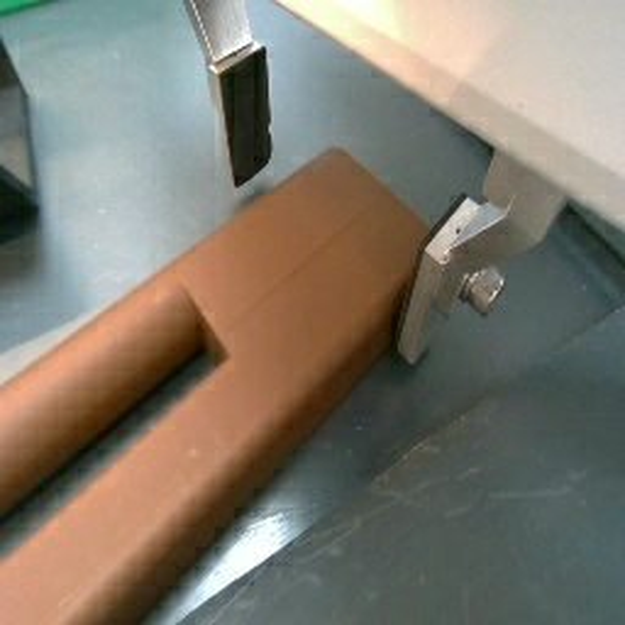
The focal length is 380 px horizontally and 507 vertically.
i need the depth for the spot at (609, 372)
10.9 centimeters.
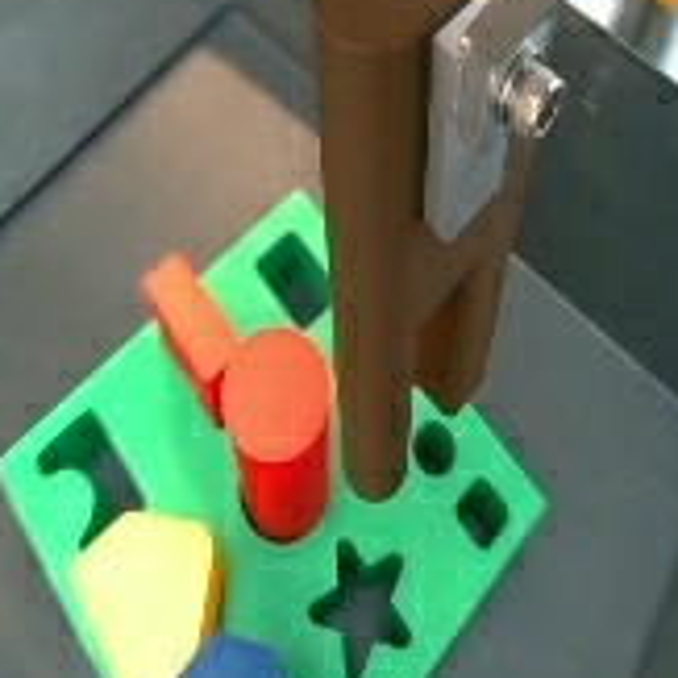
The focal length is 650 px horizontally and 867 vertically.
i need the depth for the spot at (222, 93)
55.1 centimeters.
